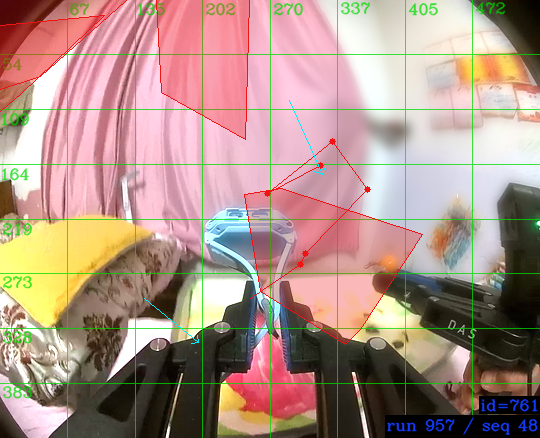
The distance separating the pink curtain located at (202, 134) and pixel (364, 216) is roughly 48.1 in.
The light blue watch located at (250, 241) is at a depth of 4.8 in.
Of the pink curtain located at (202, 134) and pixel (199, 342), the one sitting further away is the pink curtain located at (202, 134).
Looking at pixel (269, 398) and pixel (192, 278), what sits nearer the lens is pixel (269, 398).
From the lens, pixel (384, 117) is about 47.0 in away.
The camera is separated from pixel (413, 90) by 35.4 in.
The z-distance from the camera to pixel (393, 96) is 43.8 in.
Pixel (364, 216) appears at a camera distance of 55.2 in.
